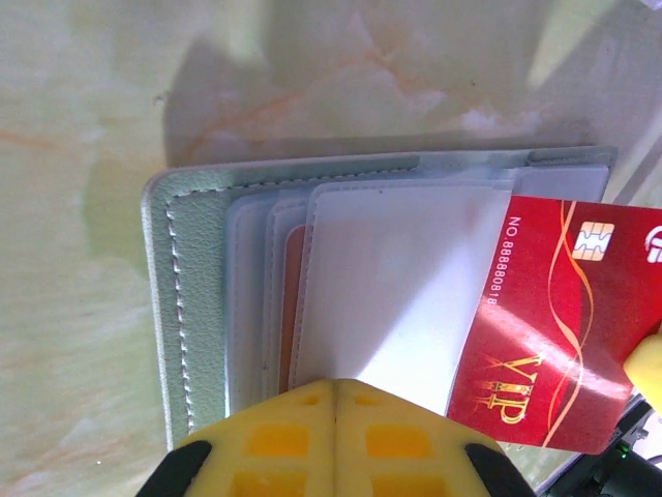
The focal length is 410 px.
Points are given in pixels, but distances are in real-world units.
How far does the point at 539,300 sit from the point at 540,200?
30 millimetres

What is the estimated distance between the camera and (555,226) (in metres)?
0.11

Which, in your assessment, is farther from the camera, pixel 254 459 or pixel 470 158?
pixel 470 158

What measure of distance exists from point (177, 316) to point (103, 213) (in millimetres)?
22

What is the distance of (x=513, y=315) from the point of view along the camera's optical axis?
118 millimetres

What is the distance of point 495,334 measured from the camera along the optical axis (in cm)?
12.1

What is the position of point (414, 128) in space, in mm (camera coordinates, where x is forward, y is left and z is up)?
(90, -19, 27)

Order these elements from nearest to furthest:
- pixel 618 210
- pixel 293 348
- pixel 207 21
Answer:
pixel 207 21 → pixel 293 348 → pixel 618 210

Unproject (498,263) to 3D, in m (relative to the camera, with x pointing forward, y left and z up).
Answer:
(0.114, -0.047, -0.004)

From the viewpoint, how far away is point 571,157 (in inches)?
5.15

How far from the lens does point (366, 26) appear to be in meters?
0.07

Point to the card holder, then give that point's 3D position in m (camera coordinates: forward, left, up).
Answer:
[186,312], at (0.073, 0.026, -0.011)

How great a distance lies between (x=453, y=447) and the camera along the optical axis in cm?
6.3

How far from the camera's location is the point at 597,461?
36.3 centimetres

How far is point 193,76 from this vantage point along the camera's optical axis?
6.1cm

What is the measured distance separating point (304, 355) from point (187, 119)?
0.168 feet

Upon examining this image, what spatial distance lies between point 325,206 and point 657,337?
0.357 ft

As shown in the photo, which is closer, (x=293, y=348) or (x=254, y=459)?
(x=254, y=459)
